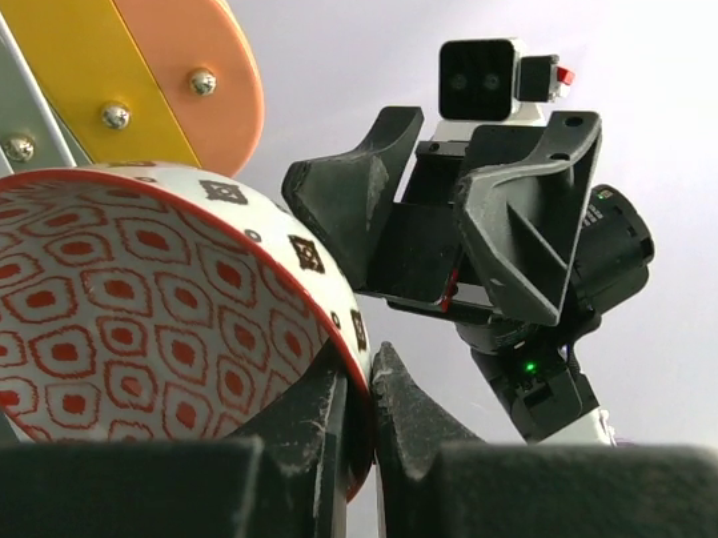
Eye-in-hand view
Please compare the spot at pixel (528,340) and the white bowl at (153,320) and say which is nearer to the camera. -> white bowl at (153,320)
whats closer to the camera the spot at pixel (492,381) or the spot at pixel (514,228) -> spot at pixel (514,228)
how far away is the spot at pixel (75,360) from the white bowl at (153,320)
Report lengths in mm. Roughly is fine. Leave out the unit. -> 28
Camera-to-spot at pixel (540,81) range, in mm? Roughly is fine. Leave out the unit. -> 272
